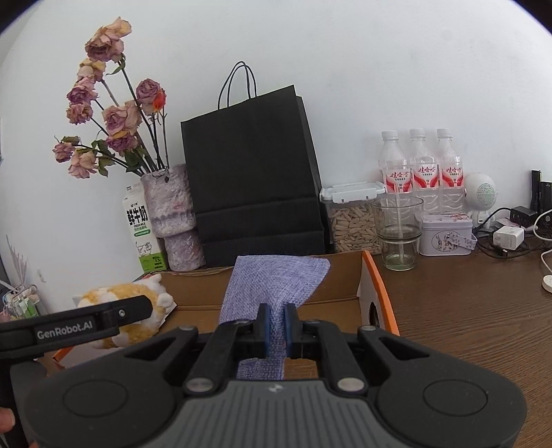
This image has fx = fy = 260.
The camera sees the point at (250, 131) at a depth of 42.6cm.
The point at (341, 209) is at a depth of 43.5cm.
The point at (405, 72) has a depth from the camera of 39.4cm.
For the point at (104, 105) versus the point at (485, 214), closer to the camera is the point at (485, 214).
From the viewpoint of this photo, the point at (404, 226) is 37.4cm away.
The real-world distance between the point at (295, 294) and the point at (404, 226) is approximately 31.6cm.
